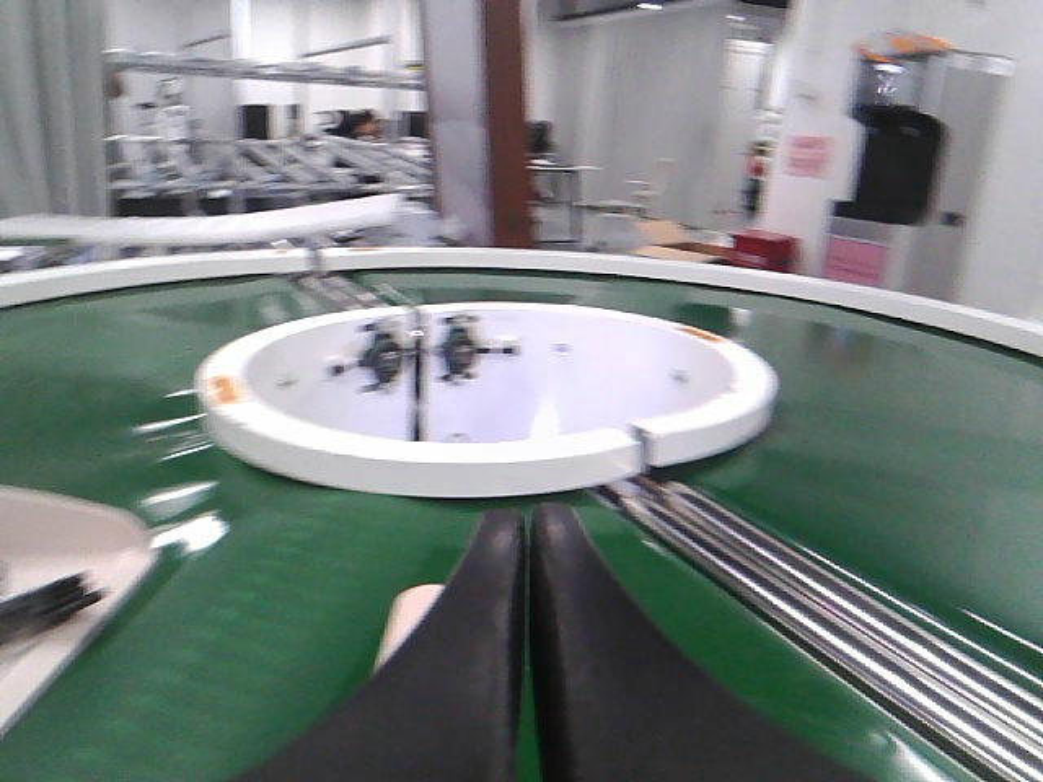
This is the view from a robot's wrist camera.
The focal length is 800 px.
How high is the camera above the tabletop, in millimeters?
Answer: ~308 millimeters
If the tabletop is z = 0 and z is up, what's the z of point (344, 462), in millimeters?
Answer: ~29 millimeters
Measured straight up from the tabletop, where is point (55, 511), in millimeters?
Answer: ~36 millimeters
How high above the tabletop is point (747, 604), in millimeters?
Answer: ~0 millimeters
